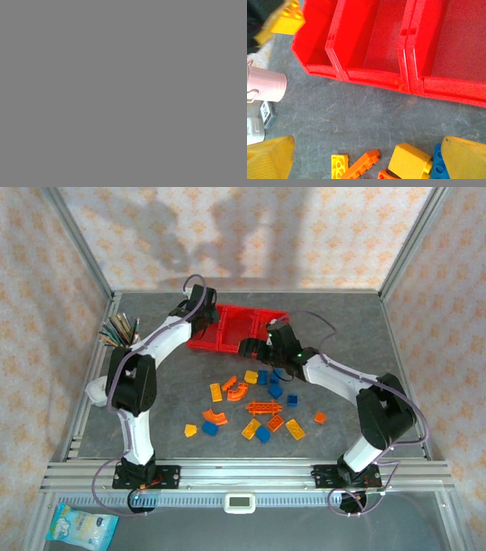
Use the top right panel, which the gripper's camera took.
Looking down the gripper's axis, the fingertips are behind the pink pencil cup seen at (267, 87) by 29 centimetres.
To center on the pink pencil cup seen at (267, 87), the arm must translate left.
